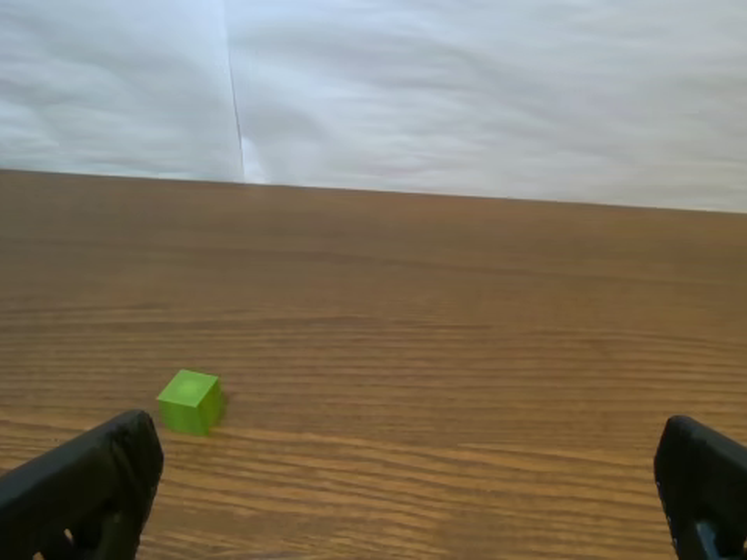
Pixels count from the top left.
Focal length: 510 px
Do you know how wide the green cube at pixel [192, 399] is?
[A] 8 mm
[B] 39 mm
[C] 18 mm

B

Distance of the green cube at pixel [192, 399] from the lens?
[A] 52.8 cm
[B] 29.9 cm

B

